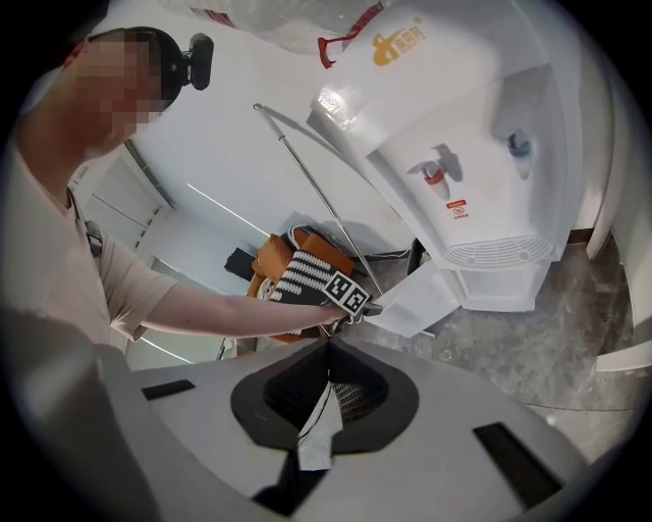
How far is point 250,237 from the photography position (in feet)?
6.67

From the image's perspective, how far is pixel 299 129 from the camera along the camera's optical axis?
0.44 metres

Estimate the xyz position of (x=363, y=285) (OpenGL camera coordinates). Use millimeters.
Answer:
(262, -191, -1149)

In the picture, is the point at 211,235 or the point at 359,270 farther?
the point at 211,235

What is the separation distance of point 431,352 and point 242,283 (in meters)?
3.04

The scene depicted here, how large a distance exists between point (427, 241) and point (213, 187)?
1.56 m

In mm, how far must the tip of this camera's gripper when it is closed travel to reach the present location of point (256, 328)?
241

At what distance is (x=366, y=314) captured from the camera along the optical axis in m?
0.41

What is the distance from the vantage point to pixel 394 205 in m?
0.24

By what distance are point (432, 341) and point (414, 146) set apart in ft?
2.48

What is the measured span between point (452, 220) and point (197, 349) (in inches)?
158.96

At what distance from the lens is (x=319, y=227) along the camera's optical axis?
1.05 metres

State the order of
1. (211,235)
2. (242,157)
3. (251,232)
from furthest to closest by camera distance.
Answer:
(211,235) → (251,232) → (242,157)

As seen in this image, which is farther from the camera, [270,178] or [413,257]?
[270,178]

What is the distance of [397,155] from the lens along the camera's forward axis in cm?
18.7

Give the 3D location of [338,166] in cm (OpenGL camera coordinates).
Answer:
(3.8, 36.6, -54.1)

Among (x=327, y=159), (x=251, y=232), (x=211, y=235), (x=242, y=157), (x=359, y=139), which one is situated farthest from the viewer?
(x=211, y=235)

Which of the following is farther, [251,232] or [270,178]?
[251,232]

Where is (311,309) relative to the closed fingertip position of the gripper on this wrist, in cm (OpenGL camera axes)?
(-3.5, -6.3, -25.1)

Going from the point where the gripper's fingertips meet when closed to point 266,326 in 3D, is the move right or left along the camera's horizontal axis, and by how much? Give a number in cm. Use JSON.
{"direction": "left", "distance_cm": 12.3}

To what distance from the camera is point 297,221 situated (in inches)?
43.24

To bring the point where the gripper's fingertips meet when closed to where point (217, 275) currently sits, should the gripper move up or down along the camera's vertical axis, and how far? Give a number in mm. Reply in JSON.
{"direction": "down", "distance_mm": 227}

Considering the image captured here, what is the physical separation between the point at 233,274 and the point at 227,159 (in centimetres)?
246.5

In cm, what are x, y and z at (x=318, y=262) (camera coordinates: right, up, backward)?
(-6.3, -0.9, -91.4)

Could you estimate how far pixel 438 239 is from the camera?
29.2 centimetres

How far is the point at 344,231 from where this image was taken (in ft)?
1.85

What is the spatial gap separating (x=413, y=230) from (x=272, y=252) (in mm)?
947
